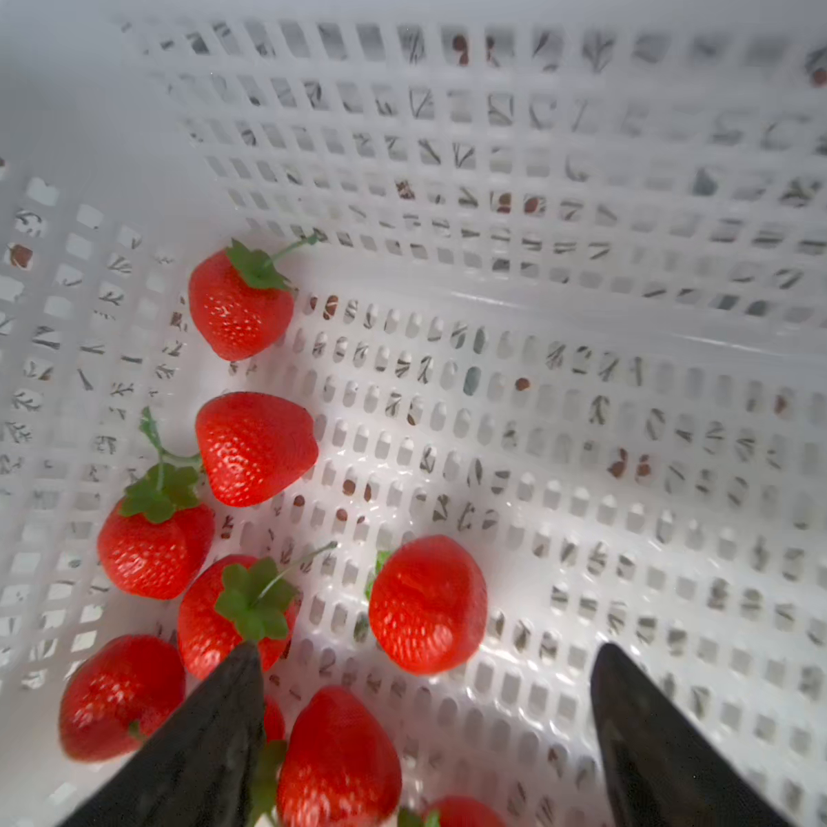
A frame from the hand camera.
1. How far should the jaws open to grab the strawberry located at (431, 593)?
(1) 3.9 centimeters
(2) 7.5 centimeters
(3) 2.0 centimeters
1
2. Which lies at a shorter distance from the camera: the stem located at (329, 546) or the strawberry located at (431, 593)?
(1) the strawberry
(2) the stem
1
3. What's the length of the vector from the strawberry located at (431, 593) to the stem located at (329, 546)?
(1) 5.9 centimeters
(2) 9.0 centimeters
1
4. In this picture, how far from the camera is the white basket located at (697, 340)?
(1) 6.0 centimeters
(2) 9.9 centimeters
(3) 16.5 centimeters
3
